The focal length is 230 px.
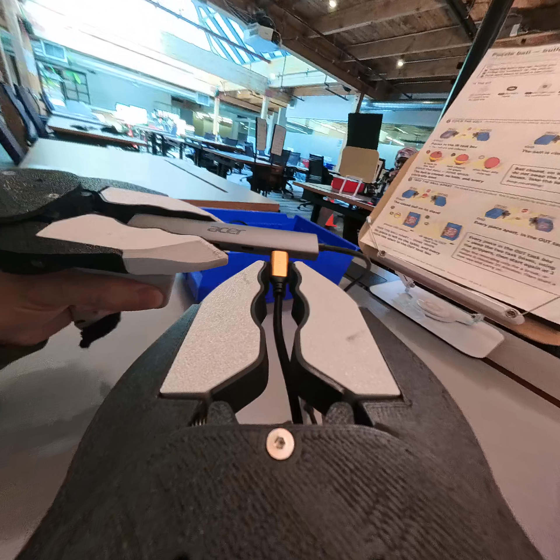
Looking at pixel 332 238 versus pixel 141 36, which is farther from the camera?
pixel 141 36

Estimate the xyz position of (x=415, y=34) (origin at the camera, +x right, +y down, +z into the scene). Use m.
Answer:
(2.627, -4.766, 4.556)

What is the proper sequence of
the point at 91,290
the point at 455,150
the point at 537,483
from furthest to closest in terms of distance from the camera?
the point at 455,150
the point at 537,483
the point at 91,290

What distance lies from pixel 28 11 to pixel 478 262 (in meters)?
7.632

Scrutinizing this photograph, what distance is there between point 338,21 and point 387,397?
6.665 meters

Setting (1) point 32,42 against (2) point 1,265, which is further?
(1) point 32,42

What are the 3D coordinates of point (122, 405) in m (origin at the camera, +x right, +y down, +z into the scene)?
(-0.040, 0.032, 0.060)

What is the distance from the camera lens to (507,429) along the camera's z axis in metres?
0.273

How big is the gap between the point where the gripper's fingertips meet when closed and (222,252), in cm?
3.7

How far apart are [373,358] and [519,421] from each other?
1.212 feet

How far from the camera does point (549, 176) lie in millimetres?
332

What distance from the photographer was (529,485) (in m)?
0.222

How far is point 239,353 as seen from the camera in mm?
75

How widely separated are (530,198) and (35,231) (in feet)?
1.763

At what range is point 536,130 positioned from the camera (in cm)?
35.8

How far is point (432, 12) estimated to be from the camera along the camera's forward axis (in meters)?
3.908

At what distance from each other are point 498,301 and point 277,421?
0.329m

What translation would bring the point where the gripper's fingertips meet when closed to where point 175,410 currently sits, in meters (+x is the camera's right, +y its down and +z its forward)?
(-0.027, 0.041, -0.085)

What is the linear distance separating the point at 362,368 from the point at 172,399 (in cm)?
5.4

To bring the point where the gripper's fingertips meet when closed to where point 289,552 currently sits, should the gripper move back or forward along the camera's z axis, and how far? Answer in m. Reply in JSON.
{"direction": "back", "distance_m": 0.107}

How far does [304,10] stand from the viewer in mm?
4547

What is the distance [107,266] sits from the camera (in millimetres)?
123

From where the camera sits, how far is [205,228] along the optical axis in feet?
0.497

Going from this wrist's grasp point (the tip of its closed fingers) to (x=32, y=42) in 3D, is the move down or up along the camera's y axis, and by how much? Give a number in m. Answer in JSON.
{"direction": "up", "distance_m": 4.459}

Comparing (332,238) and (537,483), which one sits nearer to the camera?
(537,483)

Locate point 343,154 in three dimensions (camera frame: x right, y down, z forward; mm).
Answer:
(537, -1061, 1981)

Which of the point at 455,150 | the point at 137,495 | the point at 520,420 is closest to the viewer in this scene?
the point at 137,495
